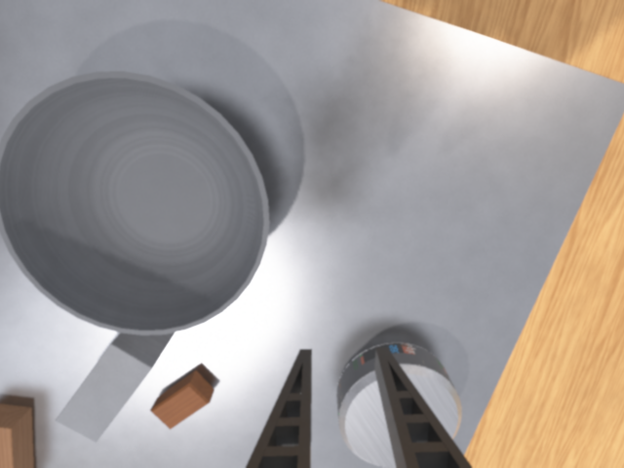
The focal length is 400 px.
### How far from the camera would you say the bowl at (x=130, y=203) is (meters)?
0.257m

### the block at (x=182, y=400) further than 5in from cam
Yes

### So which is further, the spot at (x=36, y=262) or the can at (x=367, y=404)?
The can at (x=367, y=404)

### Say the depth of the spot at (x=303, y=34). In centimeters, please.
23.2cm

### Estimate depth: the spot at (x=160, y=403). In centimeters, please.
28.6cm

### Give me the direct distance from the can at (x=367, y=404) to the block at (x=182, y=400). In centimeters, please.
12.9cm

